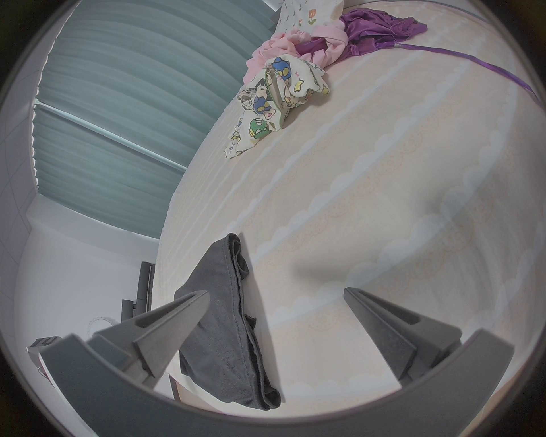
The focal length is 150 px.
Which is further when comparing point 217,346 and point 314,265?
point 217,346

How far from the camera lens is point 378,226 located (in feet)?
0.318

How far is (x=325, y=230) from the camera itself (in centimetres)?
12.8

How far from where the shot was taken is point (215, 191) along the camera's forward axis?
0.364m

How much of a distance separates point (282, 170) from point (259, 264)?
12.7 centimetres

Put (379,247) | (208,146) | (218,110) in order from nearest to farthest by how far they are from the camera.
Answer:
1. (379,247)
2. (208,146)
3. (218,110)

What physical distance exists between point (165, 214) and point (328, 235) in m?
2.387

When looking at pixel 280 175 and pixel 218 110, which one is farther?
pixel 218 110

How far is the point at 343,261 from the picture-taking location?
0.108 meters

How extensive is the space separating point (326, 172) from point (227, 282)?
0.176 metres

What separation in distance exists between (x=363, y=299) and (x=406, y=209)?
7.1cm

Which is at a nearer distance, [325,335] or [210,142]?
[325,335]

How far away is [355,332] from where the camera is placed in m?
0.082

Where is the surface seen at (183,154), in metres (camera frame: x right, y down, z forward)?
(-0.963, -0.689, 1.374)

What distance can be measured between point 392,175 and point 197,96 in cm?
159.0

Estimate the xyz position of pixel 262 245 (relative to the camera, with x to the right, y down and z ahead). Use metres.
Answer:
(-0.012, 0.033, 0.179)

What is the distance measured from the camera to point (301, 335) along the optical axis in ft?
0.356

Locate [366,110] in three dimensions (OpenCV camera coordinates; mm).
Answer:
(106, -122, 126)

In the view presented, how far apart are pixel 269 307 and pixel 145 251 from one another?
273.0cm

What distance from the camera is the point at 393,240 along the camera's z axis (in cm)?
8.6

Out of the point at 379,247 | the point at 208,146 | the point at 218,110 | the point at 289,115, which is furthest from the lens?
the point at 218,110

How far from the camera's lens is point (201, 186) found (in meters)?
0.506

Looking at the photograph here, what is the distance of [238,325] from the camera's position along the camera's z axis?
5.51 inches
